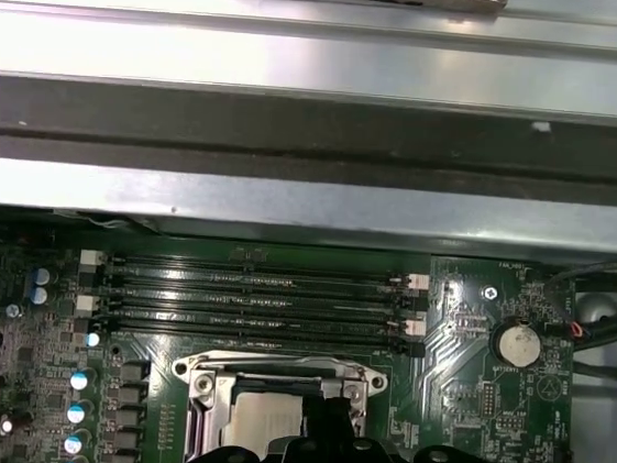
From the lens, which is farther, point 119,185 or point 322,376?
point 322,376

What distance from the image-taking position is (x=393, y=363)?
8.20 inches

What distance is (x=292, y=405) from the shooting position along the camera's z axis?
196mm

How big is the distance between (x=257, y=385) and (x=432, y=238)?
0.158m

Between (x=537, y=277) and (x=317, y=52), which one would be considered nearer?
(x=537, y=277)

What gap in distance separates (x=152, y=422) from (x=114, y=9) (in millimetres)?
223

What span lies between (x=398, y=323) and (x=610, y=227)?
14.3 centimetres

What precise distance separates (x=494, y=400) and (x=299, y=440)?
5.43 inches

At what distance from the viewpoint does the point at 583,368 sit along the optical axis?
0.733 ft

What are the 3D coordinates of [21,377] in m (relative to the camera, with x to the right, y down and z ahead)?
(-0.136, 0.069, 0.199)

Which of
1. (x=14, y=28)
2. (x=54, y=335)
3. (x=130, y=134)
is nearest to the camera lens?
(x=130, y=134)

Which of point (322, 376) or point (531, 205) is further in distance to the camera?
point (322, 376)

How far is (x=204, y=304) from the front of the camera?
0.205 metres

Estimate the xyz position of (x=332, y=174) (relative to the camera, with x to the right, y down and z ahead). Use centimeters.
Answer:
(0.3, -0.8, 6.4)

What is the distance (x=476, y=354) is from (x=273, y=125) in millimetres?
187

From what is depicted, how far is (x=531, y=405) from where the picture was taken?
8.26 inches

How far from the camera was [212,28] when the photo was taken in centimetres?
24.8

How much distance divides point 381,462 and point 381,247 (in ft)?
0.366

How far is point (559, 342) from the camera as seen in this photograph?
213mm

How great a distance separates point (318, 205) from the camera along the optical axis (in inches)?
2.51

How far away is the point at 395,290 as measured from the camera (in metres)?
0.208

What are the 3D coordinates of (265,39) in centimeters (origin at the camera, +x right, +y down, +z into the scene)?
(-2.4, -10.9, 24.9)

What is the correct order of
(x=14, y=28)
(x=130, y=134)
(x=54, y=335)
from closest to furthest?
(x=130, y=134), (x=54, y=335), (x=14, y=28)
